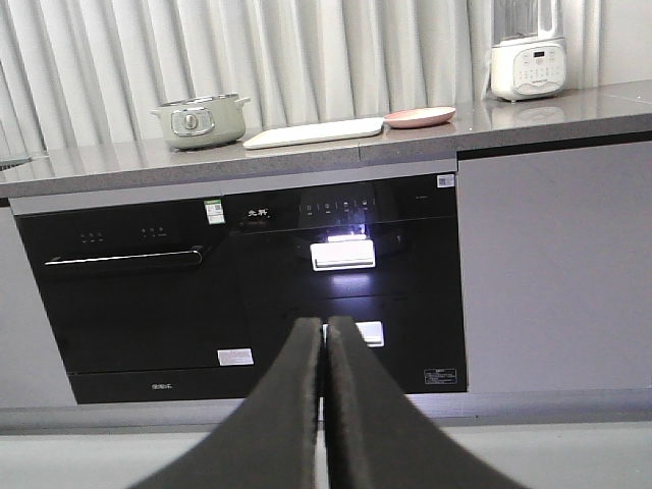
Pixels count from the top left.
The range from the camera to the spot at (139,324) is 1.46m.
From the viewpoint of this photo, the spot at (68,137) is 2.01m away.
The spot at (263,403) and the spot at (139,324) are 1.49m apart.
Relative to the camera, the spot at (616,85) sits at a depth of 1.61m.
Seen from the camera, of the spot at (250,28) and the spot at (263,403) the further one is the spot at (250,28).
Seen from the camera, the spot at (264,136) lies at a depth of 1.49m.
